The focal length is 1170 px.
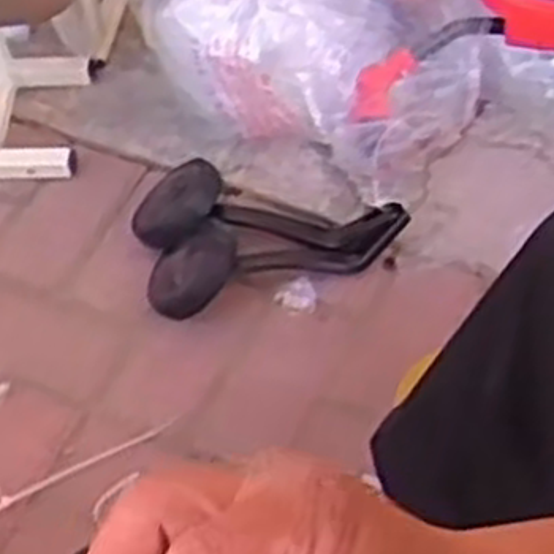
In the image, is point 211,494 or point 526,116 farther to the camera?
point 526,116

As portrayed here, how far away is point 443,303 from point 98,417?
37.0 cm

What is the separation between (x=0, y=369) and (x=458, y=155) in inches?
21.37

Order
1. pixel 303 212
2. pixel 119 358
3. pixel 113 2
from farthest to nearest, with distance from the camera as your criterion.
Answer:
pixel 113 2 > pixel 303 212 > pixel 119 358

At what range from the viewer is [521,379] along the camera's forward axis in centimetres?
64.4

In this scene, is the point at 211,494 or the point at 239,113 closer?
the point at 211,494

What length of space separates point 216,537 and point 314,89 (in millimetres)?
904

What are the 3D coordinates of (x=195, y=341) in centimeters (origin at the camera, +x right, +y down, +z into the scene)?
(-8.1, 6.4, 119.1)

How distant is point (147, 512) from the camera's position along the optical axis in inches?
15.09

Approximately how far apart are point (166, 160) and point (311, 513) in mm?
1020

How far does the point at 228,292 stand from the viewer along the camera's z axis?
1228 mm

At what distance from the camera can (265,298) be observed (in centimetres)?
122.7

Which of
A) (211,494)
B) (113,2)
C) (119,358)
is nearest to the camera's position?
(211,494)

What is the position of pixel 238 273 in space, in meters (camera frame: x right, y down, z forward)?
(-0.040, -0.004, 1.231)

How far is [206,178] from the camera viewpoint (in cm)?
125.8

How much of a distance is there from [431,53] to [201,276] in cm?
34.3

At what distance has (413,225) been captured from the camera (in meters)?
1.267

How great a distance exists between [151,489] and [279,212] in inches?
36.53

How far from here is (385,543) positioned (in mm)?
378

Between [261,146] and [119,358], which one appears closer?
[119,358]

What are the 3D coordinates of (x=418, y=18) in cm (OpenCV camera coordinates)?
(15.2, -27.8, 124.1)

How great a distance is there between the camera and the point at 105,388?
3.846 ft

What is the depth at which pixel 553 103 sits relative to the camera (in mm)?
1314
